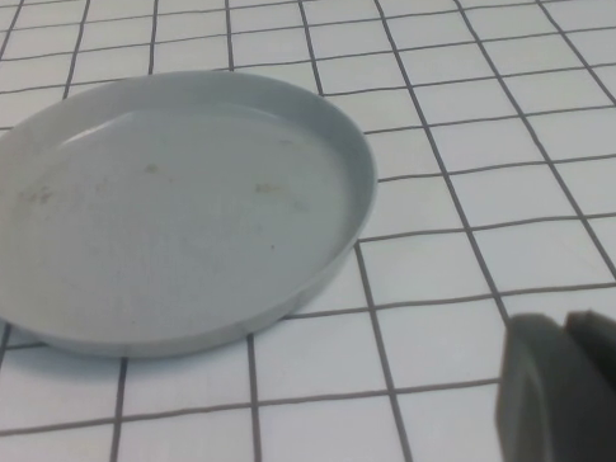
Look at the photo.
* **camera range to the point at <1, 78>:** 455 mm
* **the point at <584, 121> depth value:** 396 mm
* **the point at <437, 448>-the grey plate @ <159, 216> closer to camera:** the point at <437, 448>
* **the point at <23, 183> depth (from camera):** 374 mm
